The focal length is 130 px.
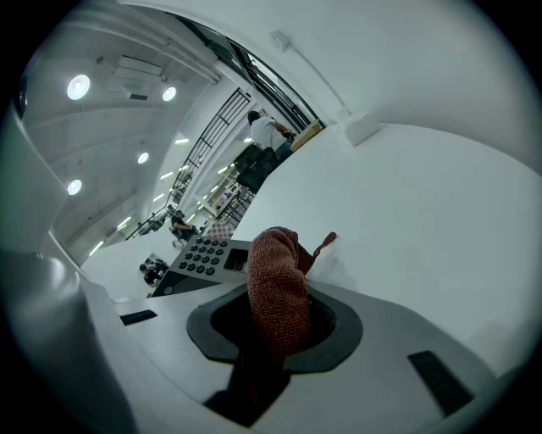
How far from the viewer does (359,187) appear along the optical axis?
15.9cm

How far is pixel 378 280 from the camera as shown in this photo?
75 millimetres

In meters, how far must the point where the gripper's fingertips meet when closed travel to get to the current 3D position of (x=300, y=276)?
0.045

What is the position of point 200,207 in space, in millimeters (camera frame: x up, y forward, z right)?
(444, 5518, -3623)

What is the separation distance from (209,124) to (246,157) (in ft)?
15.873

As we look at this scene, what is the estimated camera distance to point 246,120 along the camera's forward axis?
164.79 inches

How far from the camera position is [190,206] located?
5.468 m

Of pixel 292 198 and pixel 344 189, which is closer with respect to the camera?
pixel 344 189

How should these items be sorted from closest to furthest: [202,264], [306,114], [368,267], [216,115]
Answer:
[368,267]
[202,264]
[306,114]
[216,115]

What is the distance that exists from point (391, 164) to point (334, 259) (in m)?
0.153

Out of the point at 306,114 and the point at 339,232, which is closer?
the point at 339,232

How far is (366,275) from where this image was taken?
0.281ft

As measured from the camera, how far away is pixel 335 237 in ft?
0.448

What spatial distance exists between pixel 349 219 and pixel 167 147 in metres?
6.837

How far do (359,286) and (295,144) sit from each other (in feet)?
3.333

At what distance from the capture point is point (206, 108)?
3.658 metres

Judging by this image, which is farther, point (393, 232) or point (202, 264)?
point (202, 264)

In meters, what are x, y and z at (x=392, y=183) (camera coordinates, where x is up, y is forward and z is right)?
(0.039, 0.118, 0.136)

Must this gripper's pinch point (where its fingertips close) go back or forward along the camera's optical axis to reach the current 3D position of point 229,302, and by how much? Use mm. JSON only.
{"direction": "back", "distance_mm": 47}

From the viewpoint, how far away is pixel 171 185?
5.068 metres

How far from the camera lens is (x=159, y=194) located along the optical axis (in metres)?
4.996

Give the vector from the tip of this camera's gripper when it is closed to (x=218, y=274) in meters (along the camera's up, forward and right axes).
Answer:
(-0.004, 0.007, -0.051)

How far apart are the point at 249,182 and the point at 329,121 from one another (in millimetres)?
1031

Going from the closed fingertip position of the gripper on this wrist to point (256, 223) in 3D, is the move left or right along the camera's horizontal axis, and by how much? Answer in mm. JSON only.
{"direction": "left", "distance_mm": 56}

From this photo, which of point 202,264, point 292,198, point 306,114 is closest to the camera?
point 202,264

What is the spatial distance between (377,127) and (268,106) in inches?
176.65

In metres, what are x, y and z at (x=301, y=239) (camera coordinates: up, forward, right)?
(-0.033, 0.183, 0.035)
